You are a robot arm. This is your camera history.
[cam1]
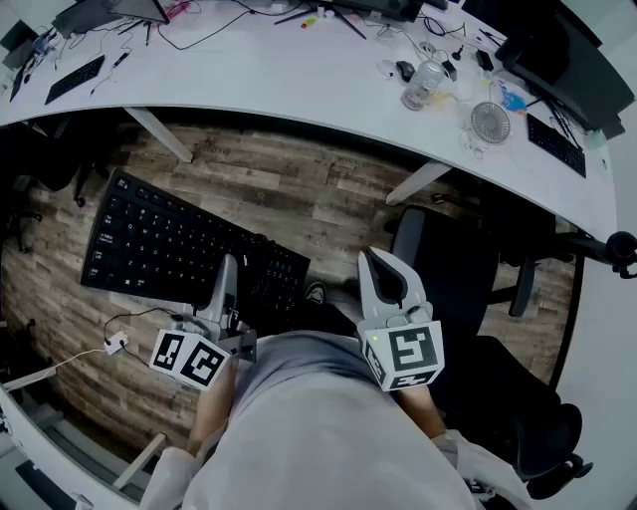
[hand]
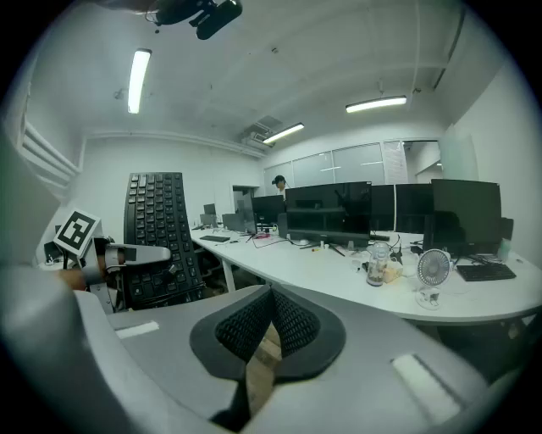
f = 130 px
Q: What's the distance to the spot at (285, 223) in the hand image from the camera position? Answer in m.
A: 1.24 m
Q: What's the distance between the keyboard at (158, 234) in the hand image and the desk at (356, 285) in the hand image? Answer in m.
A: 0.69 m
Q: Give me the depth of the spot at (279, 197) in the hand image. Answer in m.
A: 1.74 m
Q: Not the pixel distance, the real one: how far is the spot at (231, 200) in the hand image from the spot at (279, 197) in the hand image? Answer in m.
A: 2.56 m
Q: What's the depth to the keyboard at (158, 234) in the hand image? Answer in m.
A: 0.19 m
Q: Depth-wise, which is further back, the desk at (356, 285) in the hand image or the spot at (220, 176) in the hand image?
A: The spot at (220, 176) in the hand image
